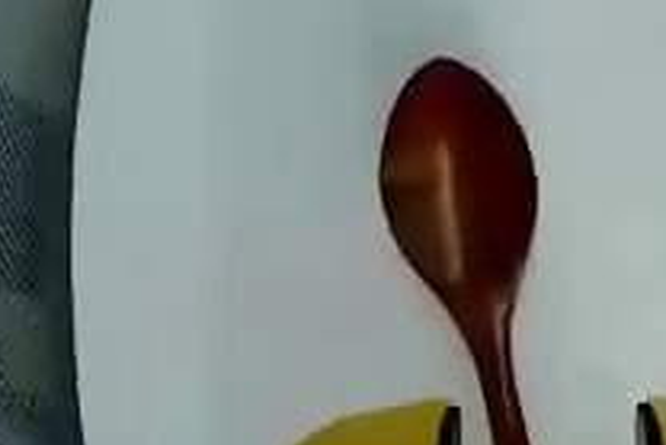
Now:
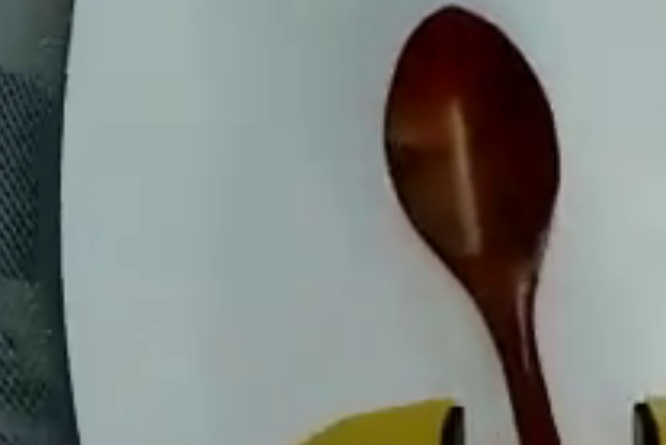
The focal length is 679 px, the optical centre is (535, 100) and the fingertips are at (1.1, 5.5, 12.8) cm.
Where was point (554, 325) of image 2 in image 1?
[529, 348]
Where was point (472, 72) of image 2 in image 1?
[458, 116]
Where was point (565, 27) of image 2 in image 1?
[545, 74]
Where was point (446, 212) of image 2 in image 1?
[432, 242]
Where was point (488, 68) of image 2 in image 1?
[473, 113]
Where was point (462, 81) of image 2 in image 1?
[450, 124]
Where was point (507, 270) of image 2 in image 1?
[486, 296]
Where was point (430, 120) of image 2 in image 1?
[420, 158]
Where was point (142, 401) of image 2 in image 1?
[144, 410]
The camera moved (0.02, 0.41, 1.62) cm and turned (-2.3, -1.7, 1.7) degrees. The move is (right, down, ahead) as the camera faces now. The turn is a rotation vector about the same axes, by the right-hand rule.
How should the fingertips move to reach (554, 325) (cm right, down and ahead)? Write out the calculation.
Same point in image 1: (529, 348)
Lens distortion: small
With the camera's turn undone = (529, 348) rotated by (2.3, 1.7, -1.7) degrees = (556, 317)
Parallax in y = 317 - 325 = -8 px, too small to triangulate
Depth ~ 15.0 cm
Right of the camera ~ 0.4 cm
Down from the camera ~ 5.2 cm
Offset = (right, down, depth) - fingertips = (0.4, 5.2, 15.0) - (1.1, 5.5, 12.8) = (-0.7, -0.3, 2.2) cm
Between the fingers? no
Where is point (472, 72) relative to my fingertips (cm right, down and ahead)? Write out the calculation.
Same point in image 1: (458, 116)
Lens distortion: small
With the camera's turn undone = (458, 116) rotated by (2.3, 1.7, -1.7) degrees = (478, 91)
Parallax in y = 91 - 72 = 19 px
Pixels from centre = 91 - 100 = -9 px
Depth = (focal length * move down - pixels from centre * move ahead) / parallax = (679 * 0.41 - (-9) * 1.62) / 19 = (278.39 - (-14.58)) / 19 = 292.97 / 19 = 15.4 cm
Right of the camera = (x - centre x) * depth / focal length = (472 - 535) * 15.4 / 679 = -1.4 cm
Down from the camera = (y - centre y) * depth / focal length = (72 - 100) * 15.4 / 679 = -0.6 cm
Offset = (right, down, depth) - fingertips = (-1.4, -0.6, 15.4) - (1.1, 5.5, 12.8) = (-2.5, -6.1, 2.6) cm
Between the fingers? no
